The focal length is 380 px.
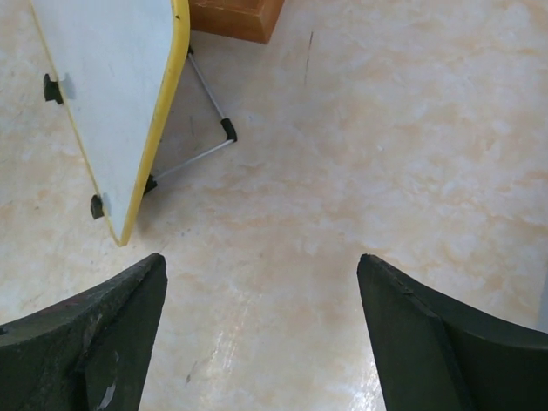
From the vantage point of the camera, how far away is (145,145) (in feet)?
0.754

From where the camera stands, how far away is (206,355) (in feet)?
1.188

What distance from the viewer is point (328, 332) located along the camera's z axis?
1.146 ft

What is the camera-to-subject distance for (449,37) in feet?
1.282

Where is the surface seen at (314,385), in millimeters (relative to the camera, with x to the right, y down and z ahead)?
(37, 165, 342)

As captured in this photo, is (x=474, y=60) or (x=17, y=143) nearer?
(x=474, y=60)

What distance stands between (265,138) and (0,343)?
352mm

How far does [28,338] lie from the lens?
6.6 centimetres

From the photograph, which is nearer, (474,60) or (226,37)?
(474,60)

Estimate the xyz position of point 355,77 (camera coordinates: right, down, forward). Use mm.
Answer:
(87, -135, 398)

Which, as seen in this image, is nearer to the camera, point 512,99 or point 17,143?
point 512,99

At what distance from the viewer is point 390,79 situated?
15.41 inches

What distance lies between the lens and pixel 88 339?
0.274 ft

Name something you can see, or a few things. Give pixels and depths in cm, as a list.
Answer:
- orange-brown wooden tray [237,15]: 38.7 cm
- flat rectangular whiteboard [111,84]: 26.1 cm

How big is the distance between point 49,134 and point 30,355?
454 mm

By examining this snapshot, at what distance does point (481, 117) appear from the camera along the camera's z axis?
0.368 metres

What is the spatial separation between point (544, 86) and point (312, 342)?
336 millimetres

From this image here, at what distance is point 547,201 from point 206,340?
0.346 m
